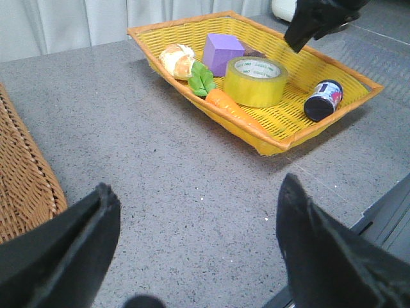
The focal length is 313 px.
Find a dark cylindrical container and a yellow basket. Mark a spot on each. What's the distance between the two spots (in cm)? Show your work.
Dark cylindrical container: at (322, 99), depth ≈ 49.9 cm
Yellow basket: at (295, 116), depth ≈ 53.9 cm
Gap across the image ≈ 3.9 cm
Depth gap = 53.9 - 49.9 = 4.0 cm
Distance = √(gap across the image² + depth gap²) = √(3.9² + 4.0²) = 5.6 cm
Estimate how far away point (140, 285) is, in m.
0.30
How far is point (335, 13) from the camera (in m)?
0.44
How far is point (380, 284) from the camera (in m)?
0.07
